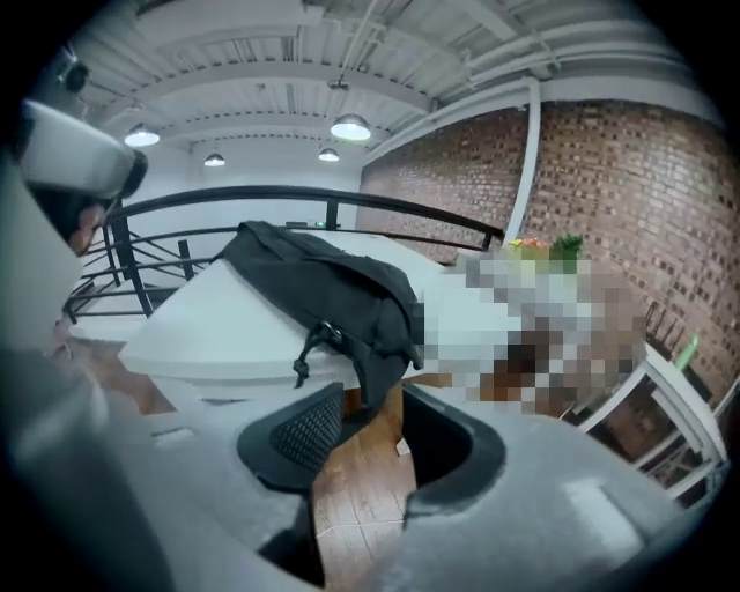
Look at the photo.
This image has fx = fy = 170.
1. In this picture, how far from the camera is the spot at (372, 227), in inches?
179
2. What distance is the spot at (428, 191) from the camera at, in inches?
94
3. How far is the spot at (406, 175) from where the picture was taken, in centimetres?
287
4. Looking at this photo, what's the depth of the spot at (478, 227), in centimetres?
130
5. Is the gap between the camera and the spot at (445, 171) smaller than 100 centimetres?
no
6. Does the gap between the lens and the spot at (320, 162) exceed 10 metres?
no
